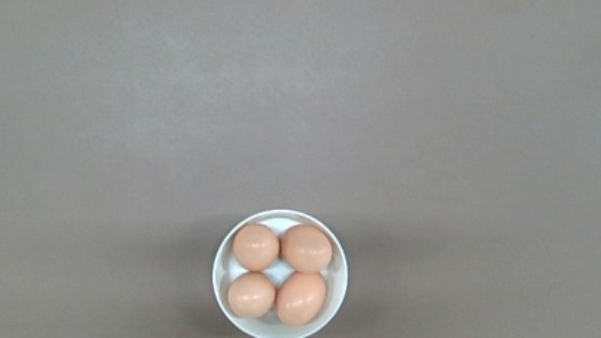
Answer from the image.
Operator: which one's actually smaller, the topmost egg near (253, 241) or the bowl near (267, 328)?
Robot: the topmost egg
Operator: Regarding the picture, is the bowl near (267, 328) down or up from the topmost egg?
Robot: down
